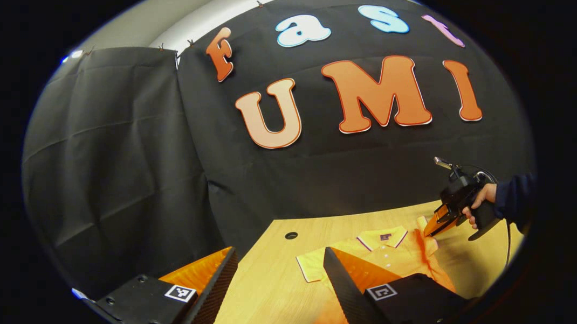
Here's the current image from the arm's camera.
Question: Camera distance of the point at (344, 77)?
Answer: About 23 in

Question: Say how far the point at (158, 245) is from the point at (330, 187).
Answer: About 34 in

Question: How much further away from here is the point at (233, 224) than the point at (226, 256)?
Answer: About 28 in

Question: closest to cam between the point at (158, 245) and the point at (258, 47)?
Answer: The point at (158, 245)

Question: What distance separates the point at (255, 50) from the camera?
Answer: About 26 in

